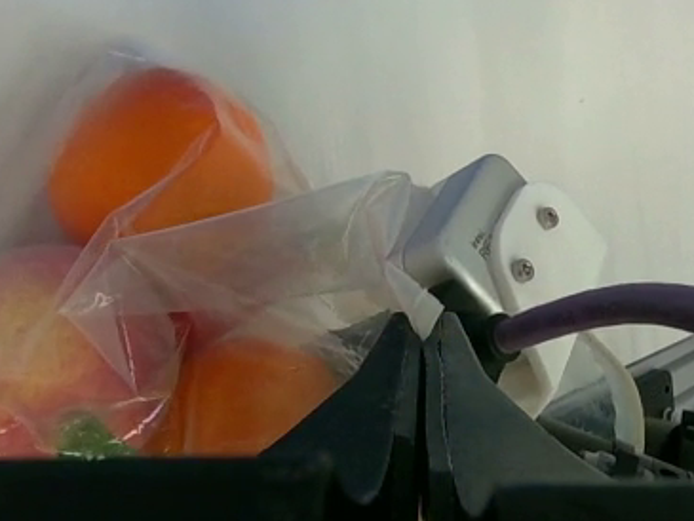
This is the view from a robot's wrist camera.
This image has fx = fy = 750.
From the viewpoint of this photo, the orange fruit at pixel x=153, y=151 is 0.259m away.
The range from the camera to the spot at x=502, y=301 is 0.164m.
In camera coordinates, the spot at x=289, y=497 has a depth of 0.036m.
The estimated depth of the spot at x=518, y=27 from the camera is 0.449m.
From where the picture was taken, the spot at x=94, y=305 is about 0.258m away.
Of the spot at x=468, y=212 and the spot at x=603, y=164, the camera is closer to the spot at x=468, y=212.
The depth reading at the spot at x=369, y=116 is 0.382m.
